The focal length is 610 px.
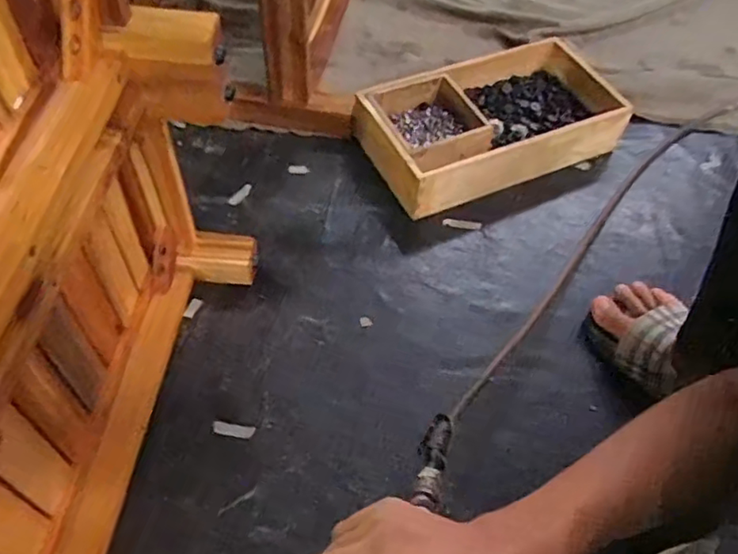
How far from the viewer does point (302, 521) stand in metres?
0.616

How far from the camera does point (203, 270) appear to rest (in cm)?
77.2

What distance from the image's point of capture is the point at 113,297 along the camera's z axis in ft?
2.181

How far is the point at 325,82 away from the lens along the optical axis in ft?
3.627

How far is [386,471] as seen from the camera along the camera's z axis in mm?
653

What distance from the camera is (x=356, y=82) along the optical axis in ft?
3.582

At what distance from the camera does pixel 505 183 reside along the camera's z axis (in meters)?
0.887

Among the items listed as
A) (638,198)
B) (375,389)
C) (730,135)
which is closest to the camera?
(375,389)

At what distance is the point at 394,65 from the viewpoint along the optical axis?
3.512 ft

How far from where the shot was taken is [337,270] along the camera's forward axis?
81.2cm

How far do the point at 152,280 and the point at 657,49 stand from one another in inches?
37.77

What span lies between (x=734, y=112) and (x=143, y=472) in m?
1.043

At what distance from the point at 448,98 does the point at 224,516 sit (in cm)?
66.4

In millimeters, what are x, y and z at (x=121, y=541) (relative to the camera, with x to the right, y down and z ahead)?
(-240, 256, 595)

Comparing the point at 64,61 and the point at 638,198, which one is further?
the point at 638,198

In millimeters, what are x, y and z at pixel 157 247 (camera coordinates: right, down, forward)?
(-248, -35, 722)

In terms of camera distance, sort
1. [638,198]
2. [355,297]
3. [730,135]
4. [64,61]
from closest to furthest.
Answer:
[64,61]
[355,297]
[638,198]
[730,135]

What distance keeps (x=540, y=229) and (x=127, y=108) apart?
22.41 inches

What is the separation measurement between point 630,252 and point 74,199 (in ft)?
2.291

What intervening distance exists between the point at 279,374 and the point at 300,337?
0.053m

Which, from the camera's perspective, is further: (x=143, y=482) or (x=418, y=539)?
(x=143, y=482)

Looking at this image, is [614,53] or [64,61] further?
[614,53]

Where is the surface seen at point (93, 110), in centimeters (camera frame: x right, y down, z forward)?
(-22.4, -13.5, 49.9)
